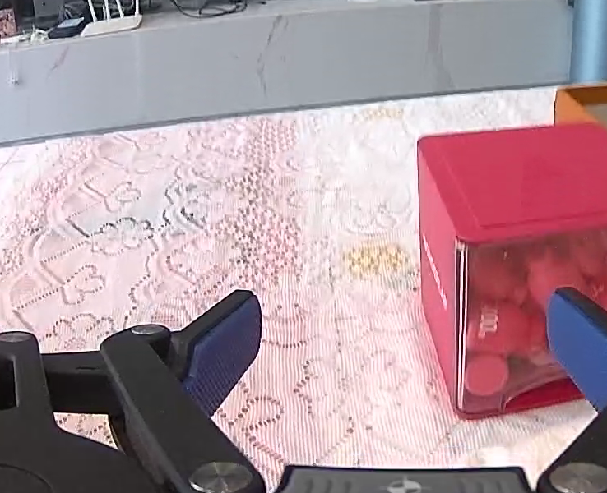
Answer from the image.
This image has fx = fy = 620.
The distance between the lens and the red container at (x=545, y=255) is 259 mm.
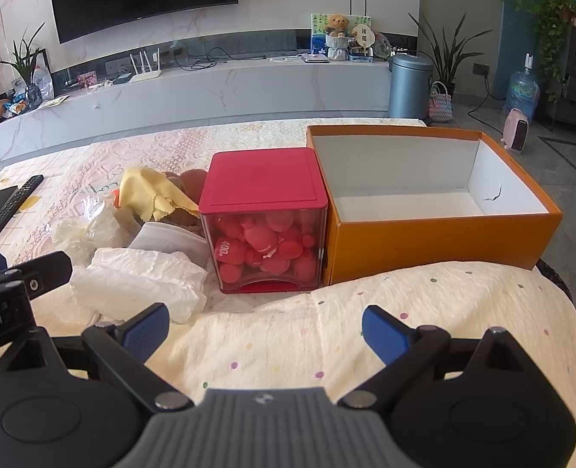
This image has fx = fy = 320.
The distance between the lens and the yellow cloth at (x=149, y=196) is 335 mm.
